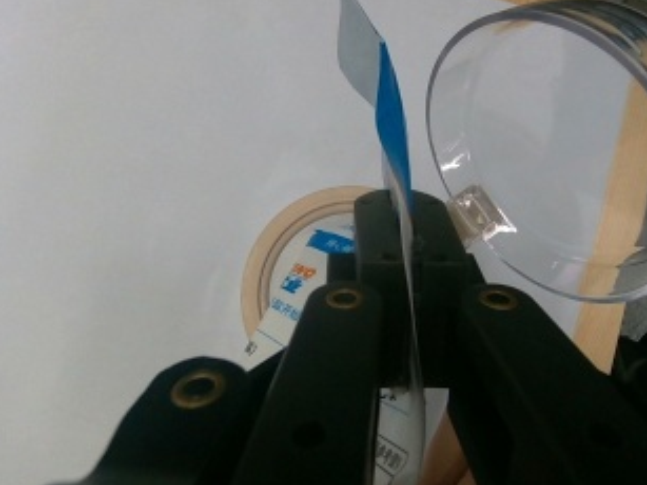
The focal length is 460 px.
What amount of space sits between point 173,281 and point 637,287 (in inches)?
8.69

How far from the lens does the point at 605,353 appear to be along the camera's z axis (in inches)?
10.39

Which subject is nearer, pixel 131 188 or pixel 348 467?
pixel 348 467

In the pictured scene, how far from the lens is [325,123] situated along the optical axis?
0.271 metres

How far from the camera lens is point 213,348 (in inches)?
9.94

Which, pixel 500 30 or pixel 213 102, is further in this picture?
pixel 213 102

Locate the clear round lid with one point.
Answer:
(595, 146)

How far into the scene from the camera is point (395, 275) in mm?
89

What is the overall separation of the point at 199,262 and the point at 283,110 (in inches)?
3.95

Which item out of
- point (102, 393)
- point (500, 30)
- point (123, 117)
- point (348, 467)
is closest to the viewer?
point (348, 467)

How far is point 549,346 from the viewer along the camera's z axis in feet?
0.209

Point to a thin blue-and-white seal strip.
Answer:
(393,125)

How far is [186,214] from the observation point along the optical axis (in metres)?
0.264

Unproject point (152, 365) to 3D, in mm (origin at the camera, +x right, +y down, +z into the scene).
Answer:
(-90, 66, 252)

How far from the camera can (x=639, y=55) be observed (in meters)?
0.078

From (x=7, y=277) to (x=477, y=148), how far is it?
9.97 inches

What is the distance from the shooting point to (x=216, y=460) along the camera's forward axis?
0.053m

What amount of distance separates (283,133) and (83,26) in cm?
13.6

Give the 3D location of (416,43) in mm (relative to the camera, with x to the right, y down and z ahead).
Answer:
(58, -124, 280)
